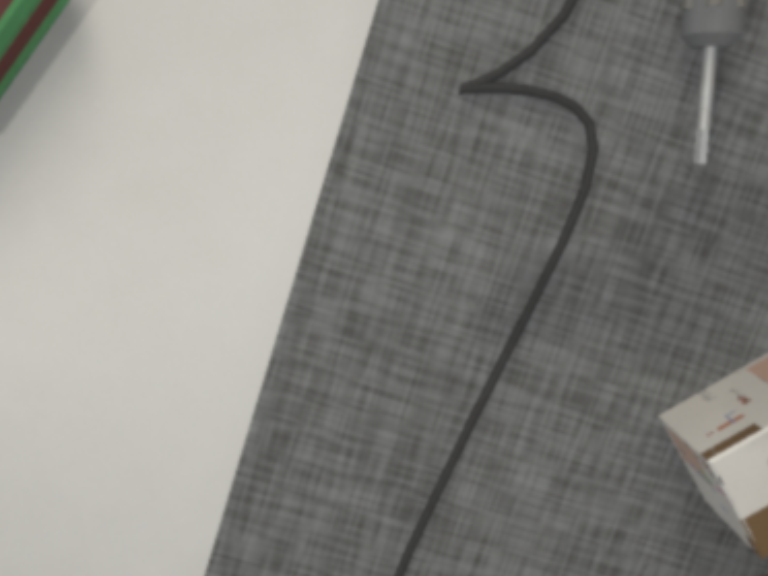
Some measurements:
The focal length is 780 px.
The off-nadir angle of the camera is 9°.
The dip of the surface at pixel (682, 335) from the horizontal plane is 0°.
